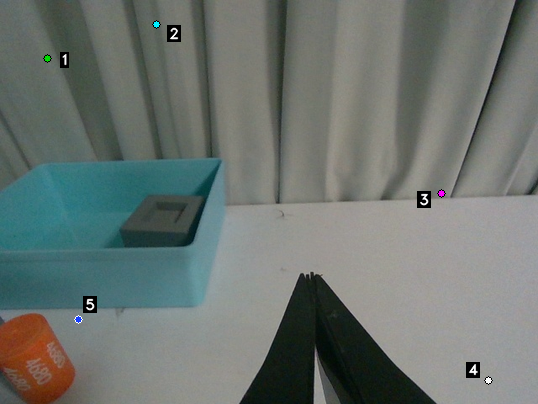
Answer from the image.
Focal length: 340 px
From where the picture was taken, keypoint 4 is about 33 cm away.
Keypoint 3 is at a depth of 61 cm.
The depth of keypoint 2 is 45 cm.
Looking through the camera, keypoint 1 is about 47 cm away.
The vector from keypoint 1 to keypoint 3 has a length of 67 cm.
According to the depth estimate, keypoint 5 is 41 cm from the camera.
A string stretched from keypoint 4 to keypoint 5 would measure 46 cm.
